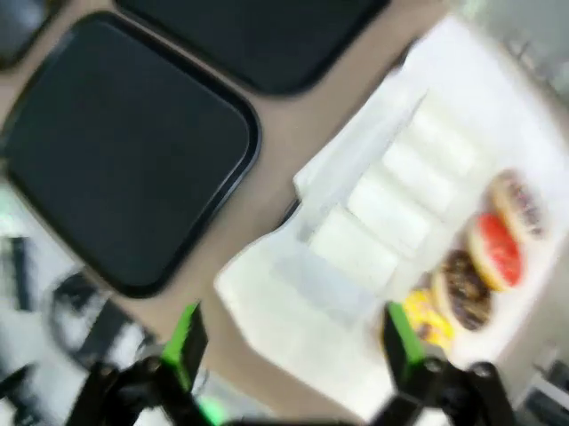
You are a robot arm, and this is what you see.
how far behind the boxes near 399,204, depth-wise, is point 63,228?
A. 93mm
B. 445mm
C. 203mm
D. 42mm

D.

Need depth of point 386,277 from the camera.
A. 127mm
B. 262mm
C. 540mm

B.

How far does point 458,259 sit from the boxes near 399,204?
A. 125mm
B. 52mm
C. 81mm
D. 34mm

C.

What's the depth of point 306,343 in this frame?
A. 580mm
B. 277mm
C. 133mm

B.

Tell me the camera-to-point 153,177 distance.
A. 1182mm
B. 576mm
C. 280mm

C.

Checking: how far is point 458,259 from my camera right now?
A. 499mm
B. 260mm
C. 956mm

B.

